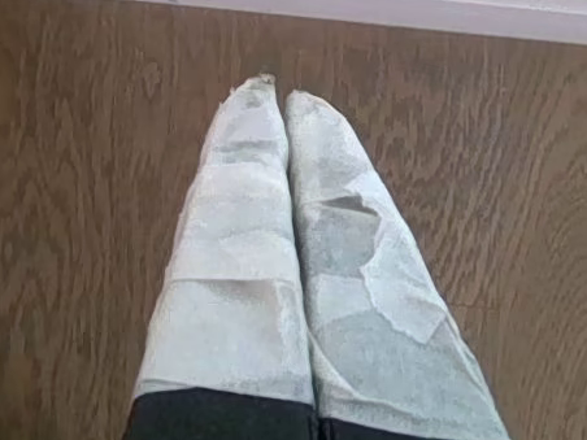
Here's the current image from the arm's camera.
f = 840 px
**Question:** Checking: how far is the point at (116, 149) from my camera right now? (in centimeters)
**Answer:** About 63.3cm.

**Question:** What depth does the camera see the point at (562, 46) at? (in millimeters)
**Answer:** I'd say 679mm.

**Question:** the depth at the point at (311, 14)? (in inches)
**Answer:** Roughly 26.0in from the viewpoint.

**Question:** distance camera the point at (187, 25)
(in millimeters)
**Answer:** 650mm from the camera.

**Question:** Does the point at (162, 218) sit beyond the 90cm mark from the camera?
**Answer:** no

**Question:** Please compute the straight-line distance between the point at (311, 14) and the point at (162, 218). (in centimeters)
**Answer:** Roughly 19.9cm.

